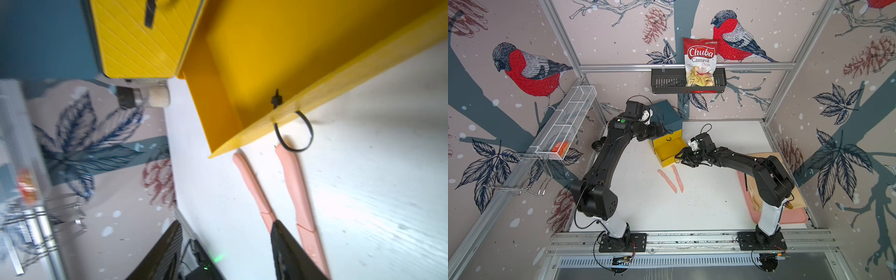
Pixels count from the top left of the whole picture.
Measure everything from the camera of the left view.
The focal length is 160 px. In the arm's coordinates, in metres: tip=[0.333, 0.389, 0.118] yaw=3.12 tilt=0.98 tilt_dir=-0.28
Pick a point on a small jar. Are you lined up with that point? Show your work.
Small jar: at (155, 96)
Going straight down, the gripper lands at: (313, 179)
Error right in the picture ≈ -0.425 m
Error up in the picture ≈ 0.068 m
Picture right, in the arm's axes = (cos(yaw), sin(yaw)) = (cos(3.12), sin(3.12)) = (-1.000, 0.022)
Picture up, in the arm's axes = (-sin(yaw), cos(yaw)) = (-0.022, -1.000)
Move = error right * picture right + error up * picture up = -0.425 * (-1.000, 0.022) + 0.068 * (-0.022, -1.000) = (0.424, -0.077) m
Goal = tip + move = (0.333, 0.389) + (0.424, -0.077) = (0.757, 0.312) m
Length of the move = sqrt(0.424^2 + (-0.077)^2) = 0.431 m
Lined up (within 0.02 m)? 0.431 >= 0.02, so no
